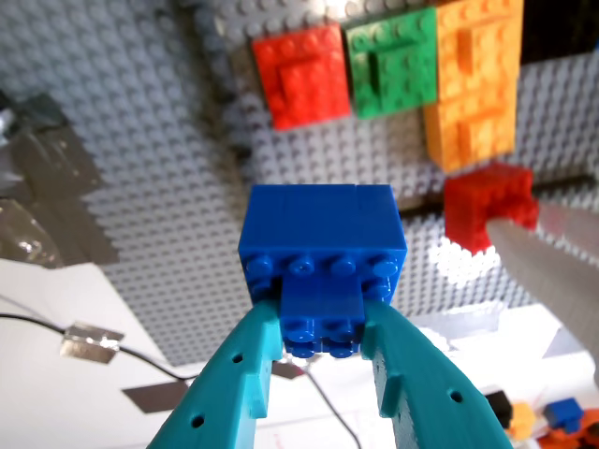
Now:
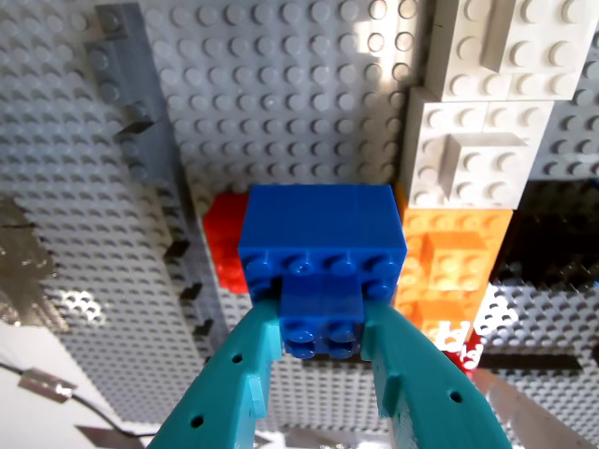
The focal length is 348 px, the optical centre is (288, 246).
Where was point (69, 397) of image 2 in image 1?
[117, 349]
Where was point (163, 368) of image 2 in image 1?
[212, 282]
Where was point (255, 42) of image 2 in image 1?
out of view
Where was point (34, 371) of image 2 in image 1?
[77, 327]
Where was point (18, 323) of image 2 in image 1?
[57, 265]
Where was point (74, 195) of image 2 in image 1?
[112, 75]
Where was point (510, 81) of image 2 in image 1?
out of view
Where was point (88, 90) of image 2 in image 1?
out of view
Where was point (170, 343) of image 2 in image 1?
[218, 247]
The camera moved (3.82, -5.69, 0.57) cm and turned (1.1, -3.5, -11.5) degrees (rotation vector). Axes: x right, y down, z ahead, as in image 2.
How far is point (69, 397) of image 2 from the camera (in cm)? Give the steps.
Same point in image 1: (117, 349)
Lens distortion: small
Corrected for the turn = (117, 349) rotated by (-1.1, 3.5, 11.5) degrees = (125, 320)
Parallax in y = 320 - 397 = -77 px
Pixels from centre = 320 - 246 = 74 px
Depth = (focal length × move down - pixels from centre × move ahead) / parallax = (348 × (-5.69) - 74 × 0.57) / (-77) = (-1980.12 - 42.18) / (-77) = -2022.3 / (-77) = 26.3 cm
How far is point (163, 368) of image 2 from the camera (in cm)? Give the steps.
Same point in image 1: (212, 282)
Lens distortion: small
Corrected for the turn = (212, 282) rotated by (-1.1, 3.5, 11.5) degrees = (228, 275)
Parallax in y = 275 - 368 = -93 px
Pixels from centre = 275 - 246 = 29 px
Depth = (focal length × move down - pixels from centre × move ahead) / parallax = (348 × (-5.69) - 29 × 0.57) / (-93) = (-1980.12 - 16.53) / (-93) = -1996.65 / (-93) = 21.5 cm
